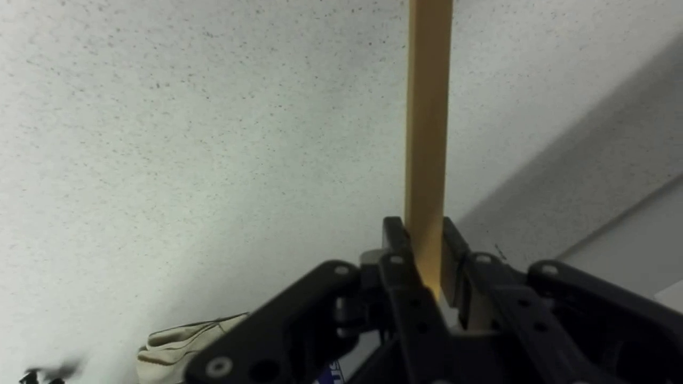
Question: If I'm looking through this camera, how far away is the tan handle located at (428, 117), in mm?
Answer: ~138 mm

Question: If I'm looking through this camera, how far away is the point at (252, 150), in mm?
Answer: ~334 mm

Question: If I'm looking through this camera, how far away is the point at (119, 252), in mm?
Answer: ~378 mm

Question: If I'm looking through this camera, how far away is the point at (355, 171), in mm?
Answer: ~404 mm

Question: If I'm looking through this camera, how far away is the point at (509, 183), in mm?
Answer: ~518 mm

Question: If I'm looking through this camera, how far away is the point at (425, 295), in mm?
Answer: ~101 mm

